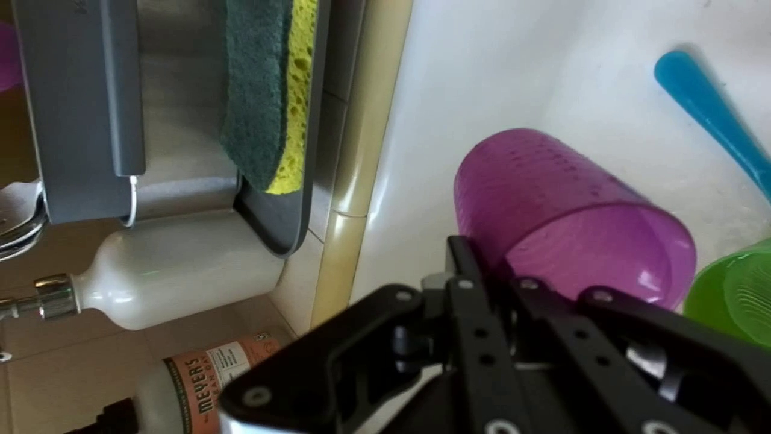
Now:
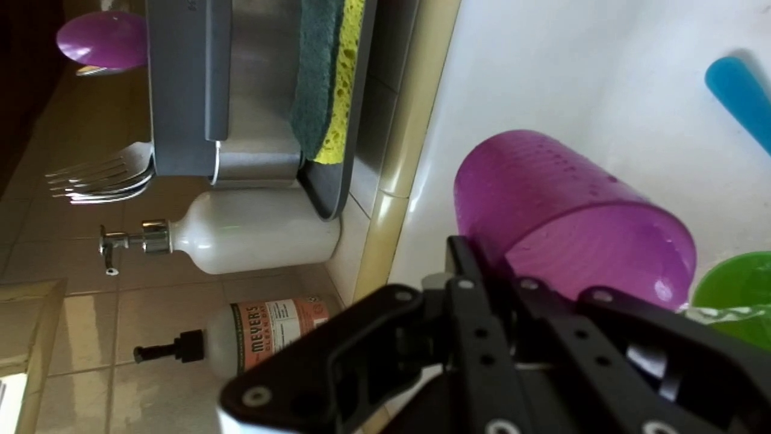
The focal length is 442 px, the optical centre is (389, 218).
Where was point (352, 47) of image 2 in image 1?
[303, 56]
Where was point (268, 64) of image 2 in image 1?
[189, 76]
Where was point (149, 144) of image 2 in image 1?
[35, 184]
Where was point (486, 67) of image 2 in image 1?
[444, 70]
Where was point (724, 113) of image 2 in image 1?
[674, 106]
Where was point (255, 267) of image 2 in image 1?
[190, 312]
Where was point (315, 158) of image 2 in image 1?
[268, 189]
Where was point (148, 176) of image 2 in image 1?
[37, 225]
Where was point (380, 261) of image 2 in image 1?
[338, 286]
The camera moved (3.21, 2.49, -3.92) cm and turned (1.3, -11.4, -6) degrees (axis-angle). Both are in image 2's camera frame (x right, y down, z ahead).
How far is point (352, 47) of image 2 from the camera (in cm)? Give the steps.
In image 1: (303, 56)
Lens distortion: small
Corrected for the turn = (303, 56) rotated by (-1.3, 11.4, 6) degrees = (409, 66)
Disparity in x = 409 - 352 = 57 px
Pixels from centre = 409 - 389 = 20 px
Depth = (focal length × move right - pixels from centre × move ahead) / disparity = (442 × 3.21 - 20 × (-3.92)) / 57 = (1418.82 - (-78.4)) / 57 = 1497.22 / 57 = 26.3 cm
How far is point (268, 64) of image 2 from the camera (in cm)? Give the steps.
In image 1: (189, 76)
Lens distortion: small
Corrected for the turn = (189, 76) rotated by (-1.3, 11.4, 6) degrees = (302, 81)
Disparity in x = 302 - 268 = 34 px
Pixels from centre = 302 - 389 = -87 px
Depth = (focal length × move right - pixels from centre × move ahead) / disparity = (442 × 3.21 - (-87) × (-3.92)) / 34 = (1418.82 - 341.04) / 34 = 1077.78 / 34 = 31.7 cm
